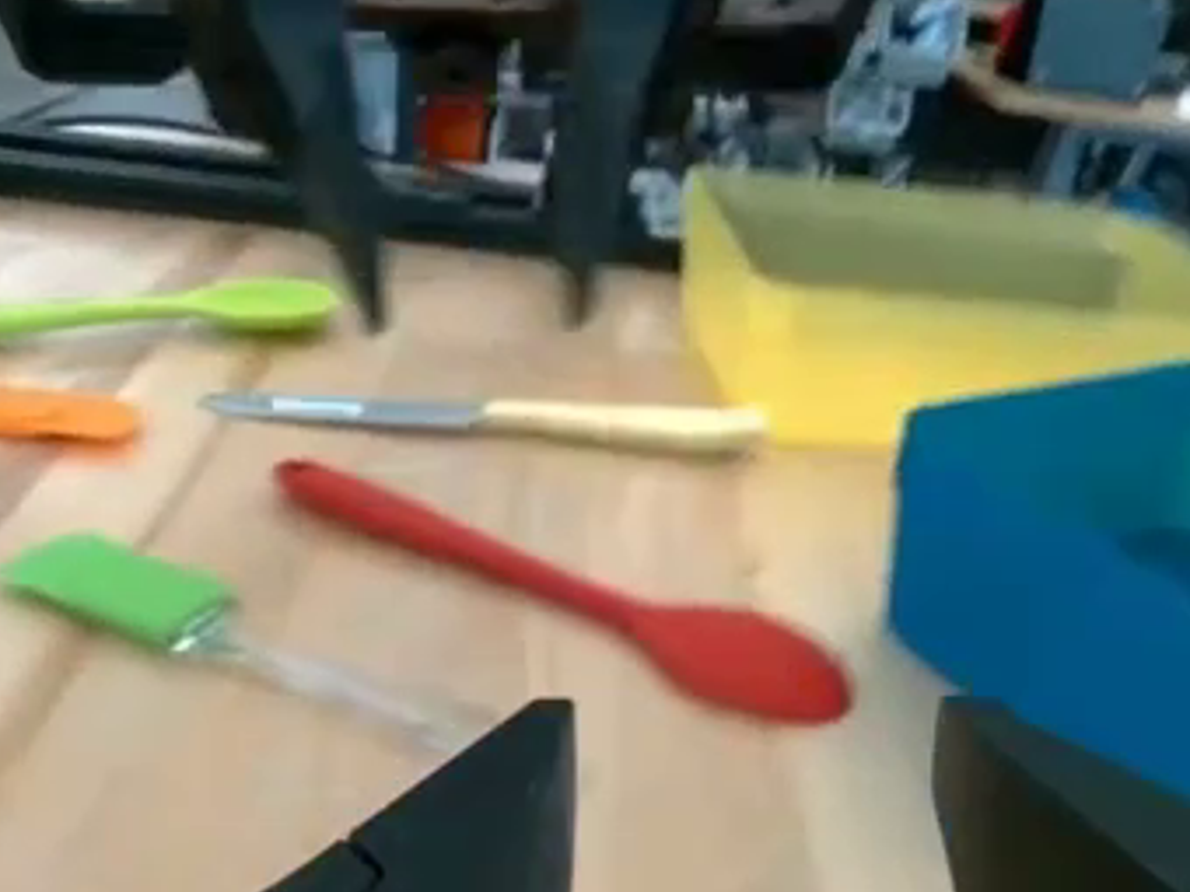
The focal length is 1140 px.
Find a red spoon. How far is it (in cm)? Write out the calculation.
Location: (572, 596)
Endpoints: (306, 513), (847, 696)
Apparent size = sqrt((847 - 306)^2 + (696 - 513)^2) = 571 px
Physical size: about 18.4 cm
Distance from the camera = focal length * physical size / apparent size = 1140 * 18.4 / 571 = 36.7 cm
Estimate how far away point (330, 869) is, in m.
0.07
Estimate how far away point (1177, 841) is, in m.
0.07
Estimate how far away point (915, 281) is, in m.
0.61
